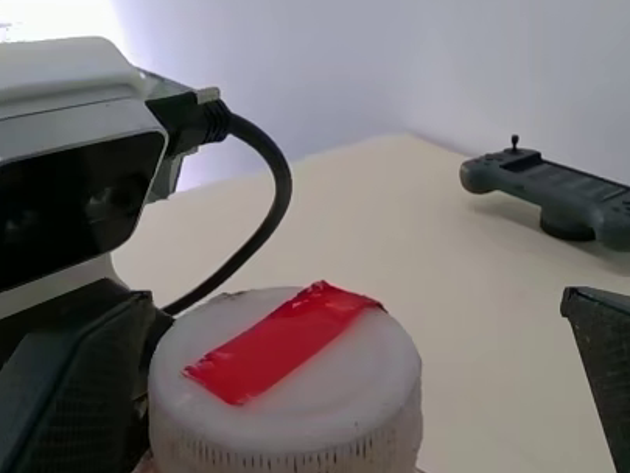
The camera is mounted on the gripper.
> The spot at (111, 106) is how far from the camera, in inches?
I'd say 4.8 inches.
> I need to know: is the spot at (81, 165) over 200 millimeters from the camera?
no
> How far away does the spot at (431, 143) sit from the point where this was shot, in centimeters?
88.2 centimeters or so.
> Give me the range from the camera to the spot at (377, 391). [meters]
The camera is 0.087 meters from the spot at (377, 391).
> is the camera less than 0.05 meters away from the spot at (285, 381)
no
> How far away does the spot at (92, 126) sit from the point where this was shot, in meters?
Depth: 0.117 meters.
